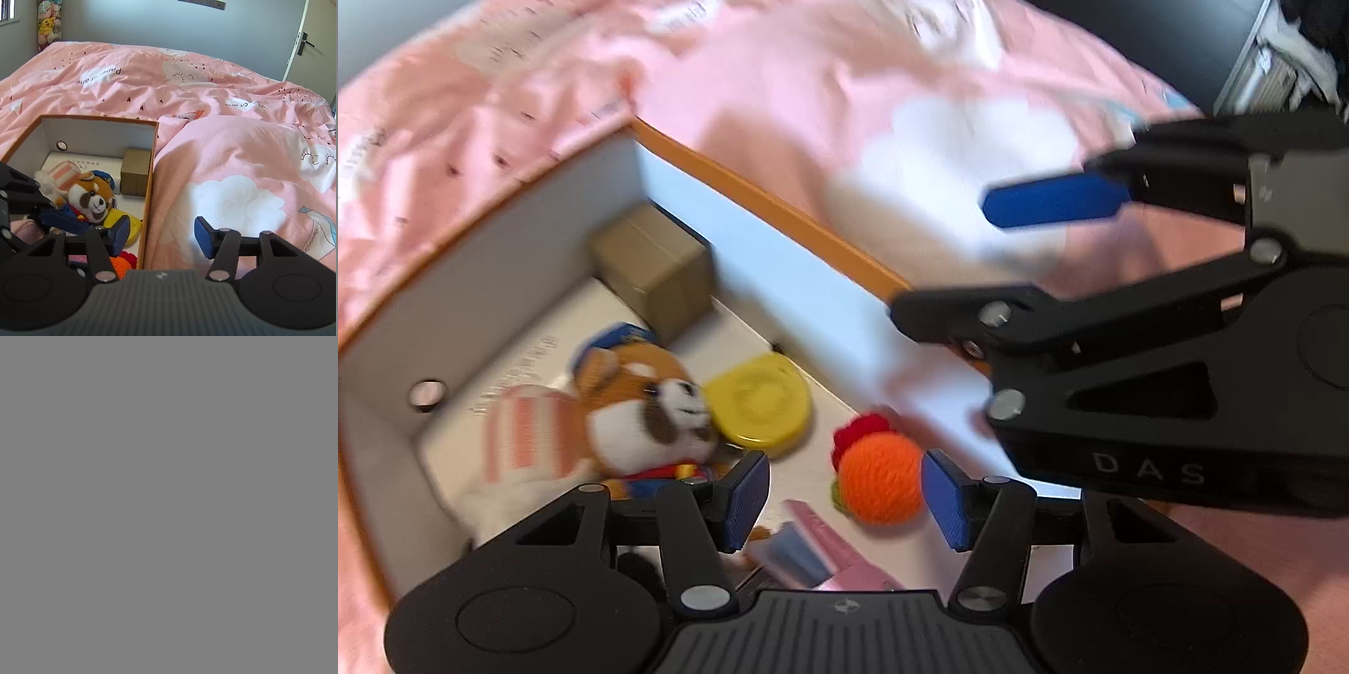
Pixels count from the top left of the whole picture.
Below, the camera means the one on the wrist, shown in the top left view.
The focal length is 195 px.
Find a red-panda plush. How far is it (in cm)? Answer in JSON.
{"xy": [90, 196], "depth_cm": 25.0}
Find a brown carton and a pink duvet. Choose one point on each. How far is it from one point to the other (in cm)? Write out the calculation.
Brown carton: at (135, 168), depth ≈ 29.9 cm
Pink duvet: at (218, 154), depth ≈ 26.6 cm
Gap across the image ≈ 12.1 cm
Depth gap = 29.9 - 26.6 = 3.3 cm
Straight-line distance = sqrt(gap across the image^2 + depth gap^2) = sqrt(12.1^2 + 3.3^2) = 12.5 cm
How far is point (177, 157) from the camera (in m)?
0.30
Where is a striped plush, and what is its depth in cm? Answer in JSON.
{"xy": [62, 172], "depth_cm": 26.4}
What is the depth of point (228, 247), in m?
0.08
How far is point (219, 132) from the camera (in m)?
0.31
